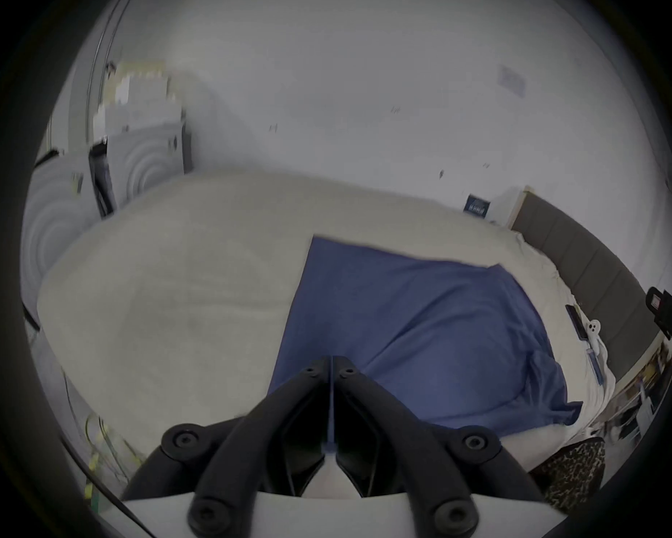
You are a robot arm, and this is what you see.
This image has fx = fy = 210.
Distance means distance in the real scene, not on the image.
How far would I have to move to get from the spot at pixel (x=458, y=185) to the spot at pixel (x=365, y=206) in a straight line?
~0.724 metres

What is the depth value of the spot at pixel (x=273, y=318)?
~0.300 metres

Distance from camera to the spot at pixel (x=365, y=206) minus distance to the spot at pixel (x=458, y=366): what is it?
~0.461 metres

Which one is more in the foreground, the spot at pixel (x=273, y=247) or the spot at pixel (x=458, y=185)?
the spot at pixel (x=273, y=247)

